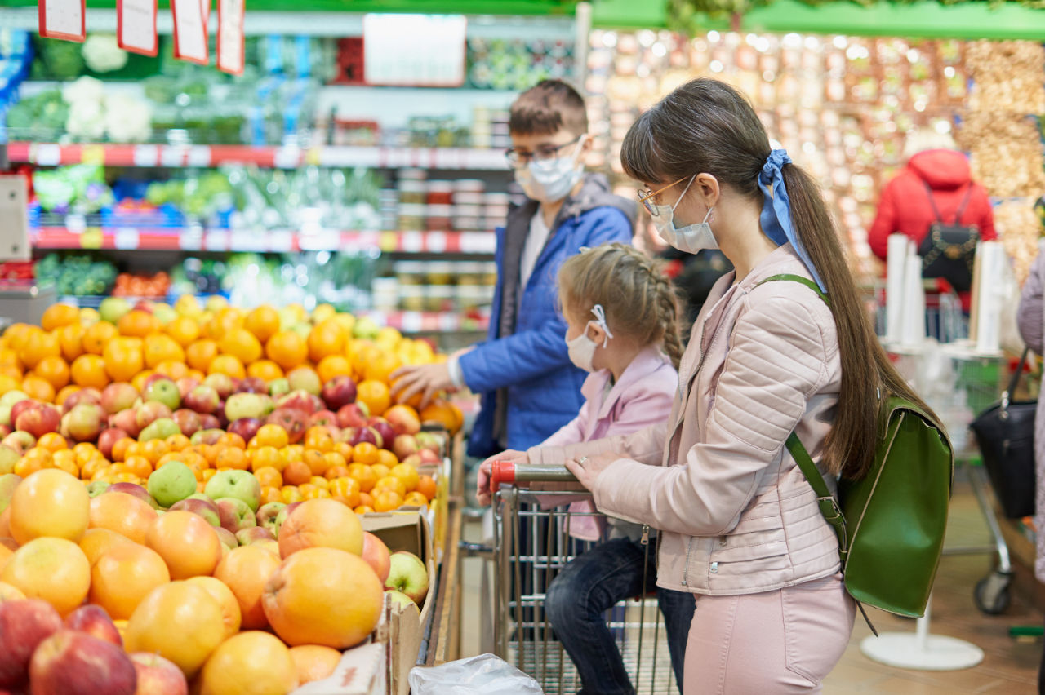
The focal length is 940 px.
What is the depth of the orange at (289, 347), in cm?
302.9
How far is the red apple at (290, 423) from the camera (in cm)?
255.9
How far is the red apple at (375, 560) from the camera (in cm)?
155.2
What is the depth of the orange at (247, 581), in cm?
133.9
